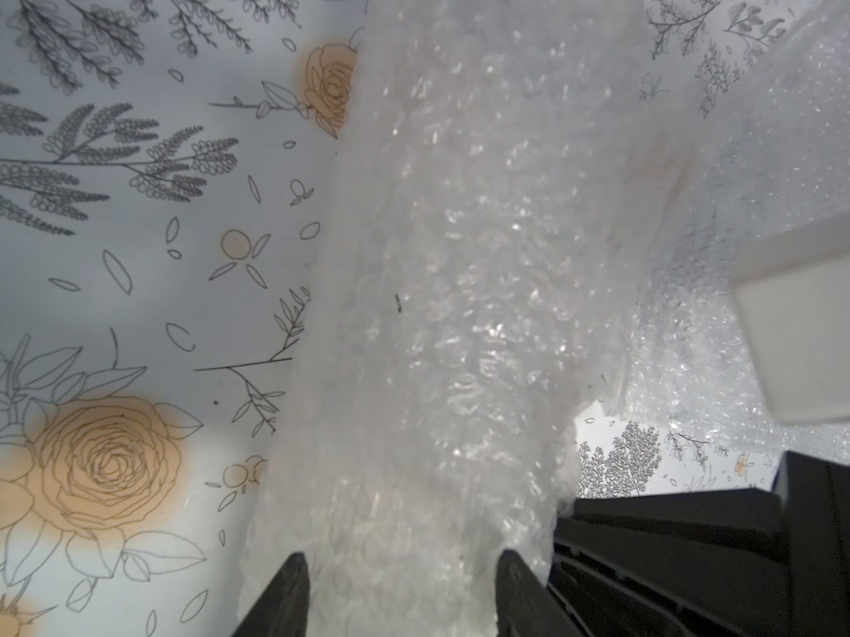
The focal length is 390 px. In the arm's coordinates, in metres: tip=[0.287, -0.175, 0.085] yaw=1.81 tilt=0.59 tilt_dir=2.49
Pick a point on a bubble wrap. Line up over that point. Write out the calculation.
Bubble wrap: pixel (829, 127)
Spot straight below the gripper: (319, 466)
Offset right in the image ≈ 0.389 m
Offset up in the image ≈ 0.180 m
Image right, in the arm's axes = (cos(yaw), sin(yaw)) = (cos(1.81), sin(1.81)) = (-0.237, 0.972)
Image up, in the arm's axes = (-sin(yaw), cos(yaw)) = (-0.972, -0.237)
Move = offset right × image right + offset up × image up = 0.389 × (-0.237, 0.972) + 0.180 × (-0.972, -0.237) = (-0.267, 0.335) m
Goal = tip + move = (0.287, -0.175) + (-0.267, 0.335) = (0.020, 0.160) m
Distance to move = √((-0.267)² + 0.335²) = 0.428 m
Lined up before the move (within 0.02 m)? 0.428 ≥ 0.02, so no
